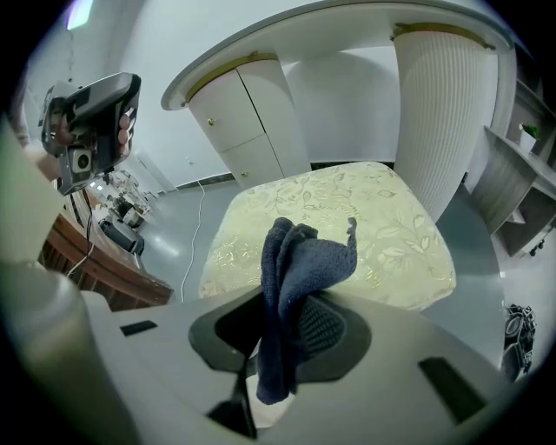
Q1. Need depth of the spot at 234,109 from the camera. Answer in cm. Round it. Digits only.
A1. 33

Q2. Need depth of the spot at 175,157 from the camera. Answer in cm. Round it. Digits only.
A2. 153

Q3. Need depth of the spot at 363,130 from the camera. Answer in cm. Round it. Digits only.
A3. 59

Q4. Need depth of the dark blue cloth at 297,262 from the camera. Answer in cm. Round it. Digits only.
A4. 10

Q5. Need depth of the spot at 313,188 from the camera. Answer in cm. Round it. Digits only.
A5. 22

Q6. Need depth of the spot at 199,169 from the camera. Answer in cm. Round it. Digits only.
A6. 153

